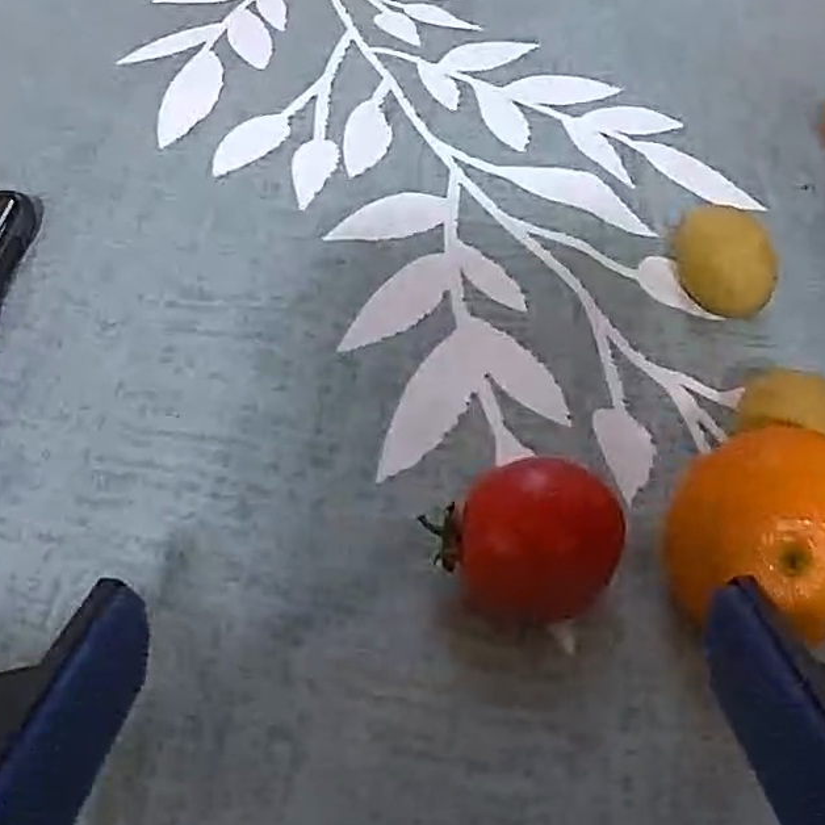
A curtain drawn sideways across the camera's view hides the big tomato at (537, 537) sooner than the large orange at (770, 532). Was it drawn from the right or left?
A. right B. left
B
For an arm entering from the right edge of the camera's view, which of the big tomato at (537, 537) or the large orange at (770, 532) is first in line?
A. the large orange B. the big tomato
A
